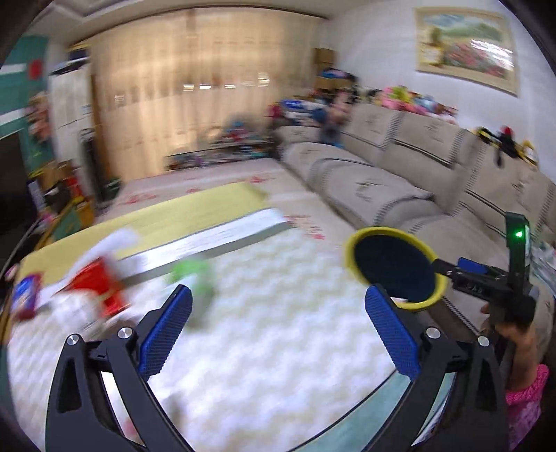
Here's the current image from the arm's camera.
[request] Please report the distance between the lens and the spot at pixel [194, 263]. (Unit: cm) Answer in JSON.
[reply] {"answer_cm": 24.0}
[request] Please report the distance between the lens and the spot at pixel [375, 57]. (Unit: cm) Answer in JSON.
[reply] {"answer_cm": 156.1}
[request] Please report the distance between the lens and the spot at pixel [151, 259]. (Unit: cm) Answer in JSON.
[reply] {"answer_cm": 30.8}
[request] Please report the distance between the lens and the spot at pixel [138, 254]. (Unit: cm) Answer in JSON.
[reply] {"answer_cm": 31.6}
